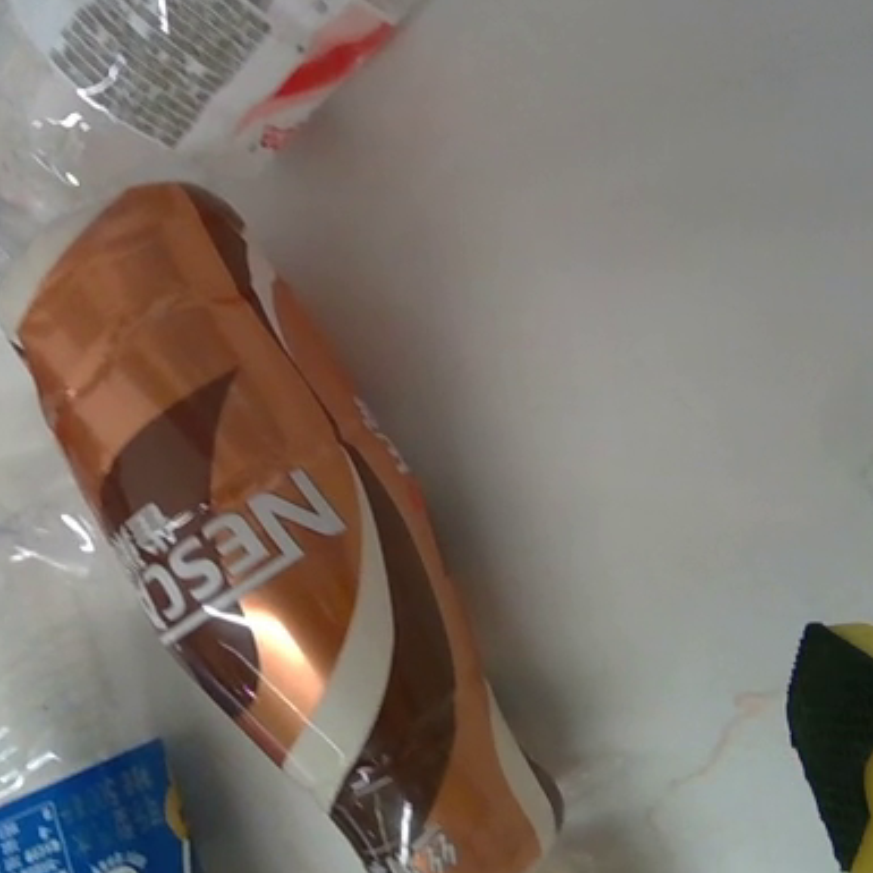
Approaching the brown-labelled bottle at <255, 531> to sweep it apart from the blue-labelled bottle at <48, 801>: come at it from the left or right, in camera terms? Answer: left
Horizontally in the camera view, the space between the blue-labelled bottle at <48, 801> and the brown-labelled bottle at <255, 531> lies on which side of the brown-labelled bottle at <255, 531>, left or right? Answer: left
